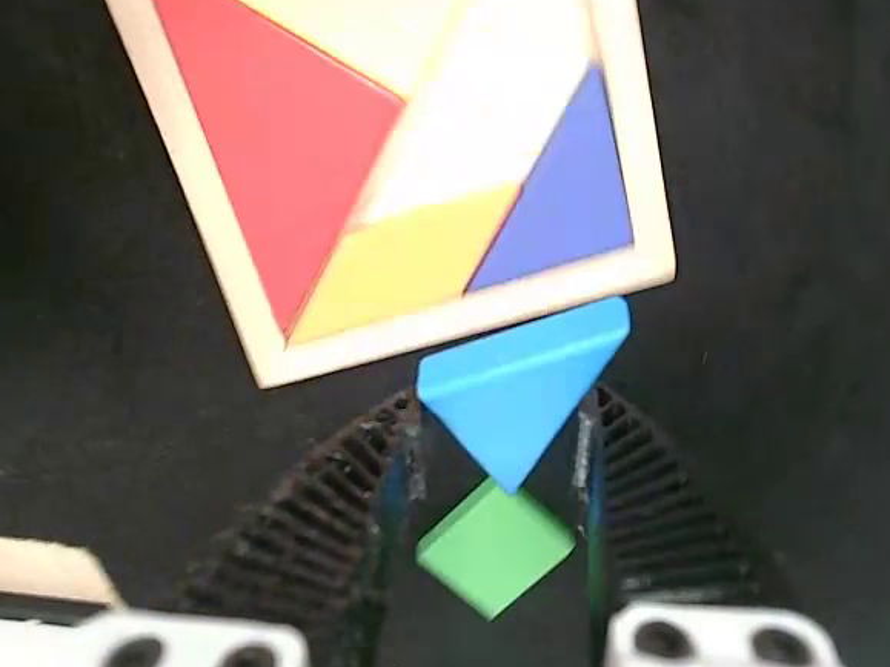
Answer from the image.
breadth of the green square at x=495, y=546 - 4.0 centimeters
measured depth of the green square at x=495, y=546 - 22.3 centimeters
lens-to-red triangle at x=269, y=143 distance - 17.6 centimeters
